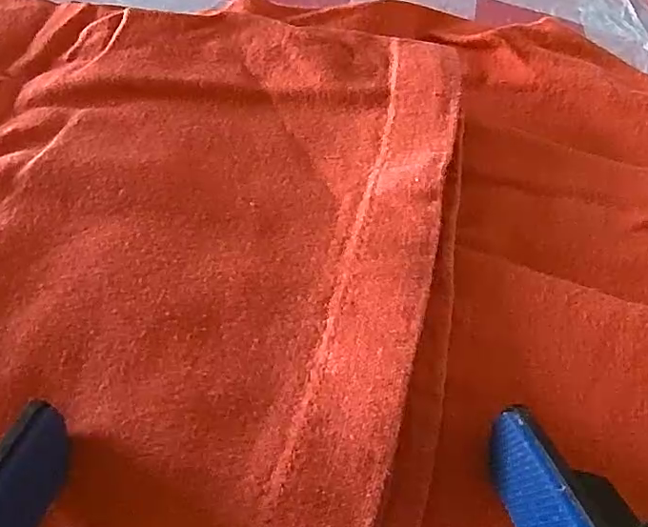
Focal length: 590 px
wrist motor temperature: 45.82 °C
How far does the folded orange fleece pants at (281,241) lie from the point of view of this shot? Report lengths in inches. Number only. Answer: 5.6
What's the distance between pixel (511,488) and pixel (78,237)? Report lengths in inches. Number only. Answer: 4.4
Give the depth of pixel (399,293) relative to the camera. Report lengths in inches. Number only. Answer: 5.0
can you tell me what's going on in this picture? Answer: a big piece of soft orange fabric fills most of the view, with a stitched edge running down it. a bit of a pale, shiny surface with some reddish patches shows along the top. the gripper's two fingers are at the bottom, apart from each other.
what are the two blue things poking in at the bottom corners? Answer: they look like the fingers of the gripper.
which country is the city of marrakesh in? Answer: morocco
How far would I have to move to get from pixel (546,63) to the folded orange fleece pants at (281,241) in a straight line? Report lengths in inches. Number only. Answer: 4.7
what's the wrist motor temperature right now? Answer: the wrist motor is at 45.82 °c.
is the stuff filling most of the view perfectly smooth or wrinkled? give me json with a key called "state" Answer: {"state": "wrinkled"}
